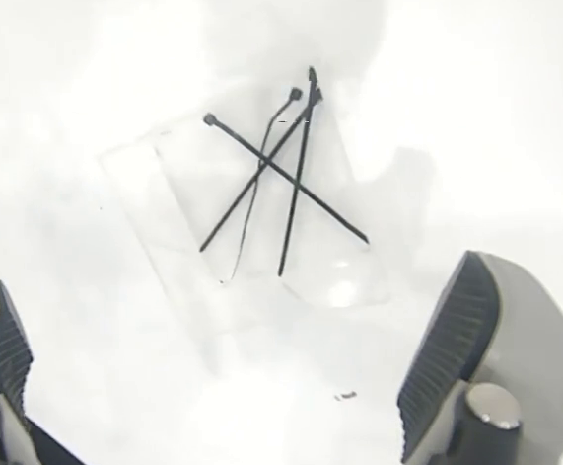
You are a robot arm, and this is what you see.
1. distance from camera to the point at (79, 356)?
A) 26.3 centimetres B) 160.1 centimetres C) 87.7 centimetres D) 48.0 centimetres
A
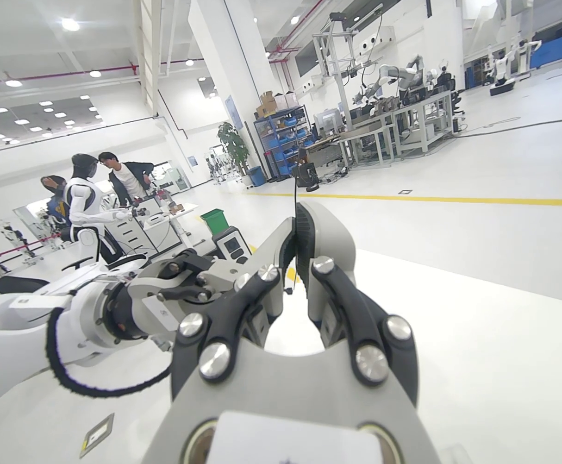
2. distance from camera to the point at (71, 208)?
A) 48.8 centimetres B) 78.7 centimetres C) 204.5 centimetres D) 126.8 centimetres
C
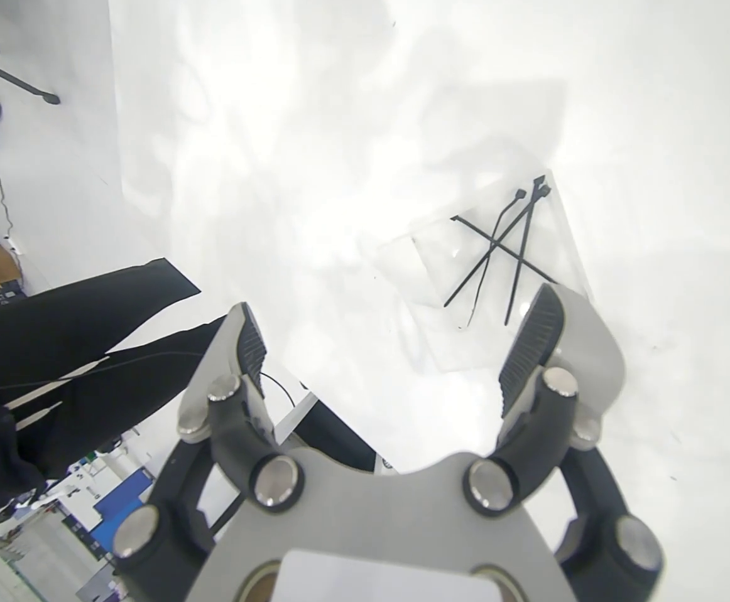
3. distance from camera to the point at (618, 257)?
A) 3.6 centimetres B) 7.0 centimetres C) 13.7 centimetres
C
